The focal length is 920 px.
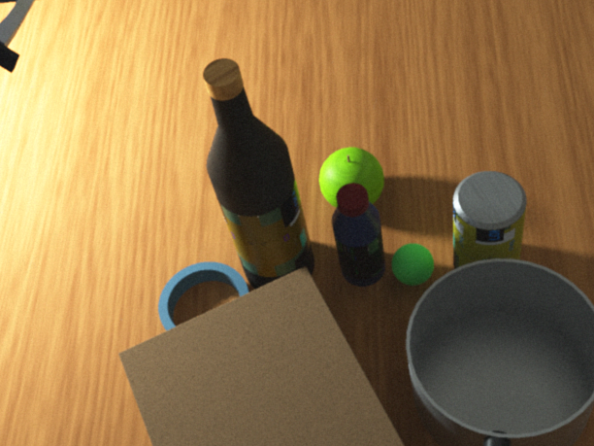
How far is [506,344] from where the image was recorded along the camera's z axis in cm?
89.1

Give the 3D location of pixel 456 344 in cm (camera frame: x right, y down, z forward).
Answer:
(15.6, 11.8, 89.8)

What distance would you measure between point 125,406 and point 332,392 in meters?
0.24

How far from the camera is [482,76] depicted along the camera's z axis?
1.09m

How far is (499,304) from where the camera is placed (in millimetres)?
901

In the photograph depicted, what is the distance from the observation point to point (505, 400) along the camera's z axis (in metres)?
0.86

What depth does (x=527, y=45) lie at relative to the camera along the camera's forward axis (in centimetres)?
110.3

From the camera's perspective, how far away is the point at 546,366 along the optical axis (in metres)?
0.87

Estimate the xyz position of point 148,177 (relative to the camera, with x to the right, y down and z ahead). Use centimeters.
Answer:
(-17.3, -5.3, 107.3)

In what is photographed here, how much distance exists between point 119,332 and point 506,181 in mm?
425

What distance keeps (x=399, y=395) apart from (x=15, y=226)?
489 millimetres

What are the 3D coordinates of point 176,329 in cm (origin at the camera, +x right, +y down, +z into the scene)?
(-11.2, 9.9, 85.2)

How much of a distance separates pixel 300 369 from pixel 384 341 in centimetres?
13.3

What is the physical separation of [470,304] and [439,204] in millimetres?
141

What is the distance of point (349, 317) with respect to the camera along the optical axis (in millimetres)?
935

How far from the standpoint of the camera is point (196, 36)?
1192 mm

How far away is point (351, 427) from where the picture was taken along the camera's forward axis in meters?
0.78
